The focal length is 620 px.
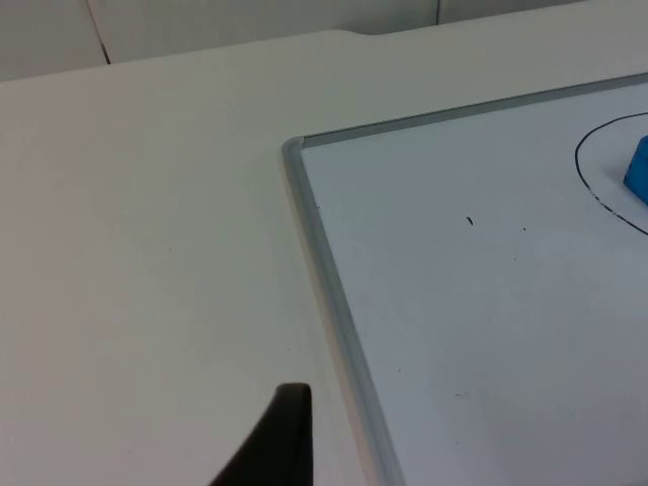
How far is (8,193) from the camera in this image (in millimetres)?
575

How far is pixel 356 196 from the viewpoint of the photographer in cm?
55.0

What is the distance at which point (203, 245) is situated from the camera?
0.523 meters

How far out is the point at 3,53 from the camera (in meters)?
0.695

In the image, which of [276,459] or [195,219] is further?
[195,219]

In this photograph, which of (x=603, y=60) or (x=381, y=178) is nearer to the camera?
(x=381, y=178)

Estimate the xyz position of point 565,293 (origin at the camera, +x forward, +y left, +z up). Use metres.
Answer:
(0.471, -0.179, -0.030)

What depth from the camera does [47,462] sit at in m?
0.404

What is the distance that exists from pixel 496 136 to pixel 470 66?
12.2 centimetres

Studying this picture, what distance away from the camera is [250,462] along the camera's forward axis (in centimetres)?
8.8

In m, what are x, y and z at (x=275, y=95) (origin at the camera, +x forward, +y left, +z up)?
(0.658, 0.055, 0.167)

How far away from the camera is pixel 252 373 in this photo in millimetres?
440

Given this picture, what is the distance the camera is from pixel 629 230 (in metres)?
0.509

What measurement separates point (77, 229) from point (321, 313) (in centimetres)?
23.3

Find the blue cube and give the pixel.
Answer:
(638, 170)

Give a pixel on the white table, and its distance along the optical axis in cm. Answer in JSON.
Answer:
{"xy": [133, 253], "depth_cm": 52.0}

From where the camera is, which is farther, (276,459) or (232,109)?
(232,109)

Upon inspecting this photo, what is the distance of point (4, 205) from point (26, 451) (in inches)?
9.87

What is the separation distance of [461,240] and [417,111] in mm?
177
